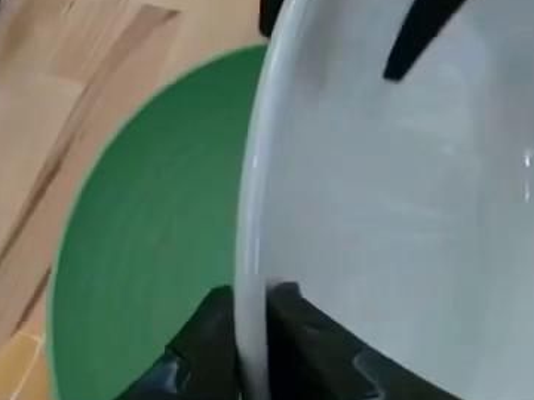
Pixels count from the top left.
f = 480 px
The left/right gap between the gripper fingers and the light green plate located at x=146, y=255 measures 0.036 m to the left.
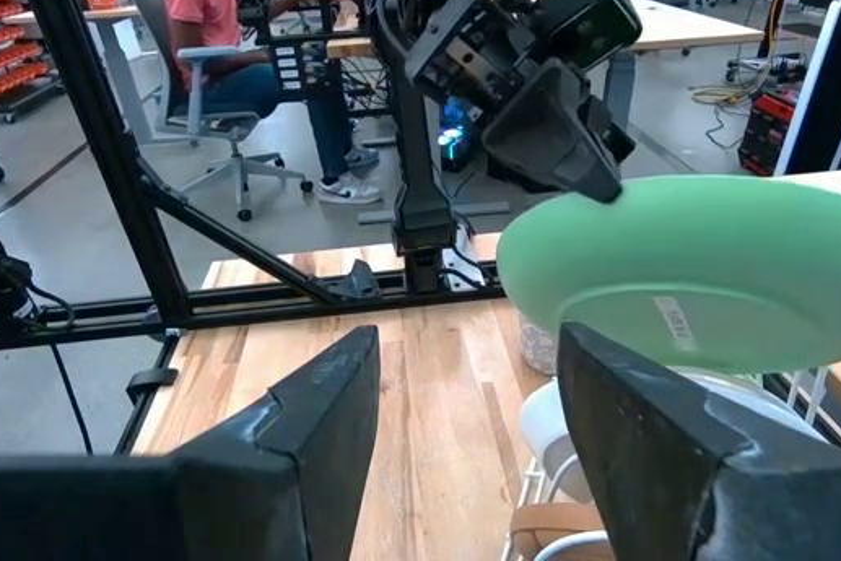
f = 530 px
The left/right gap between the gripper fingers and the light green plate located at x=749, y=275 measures 0.149 m to the right.
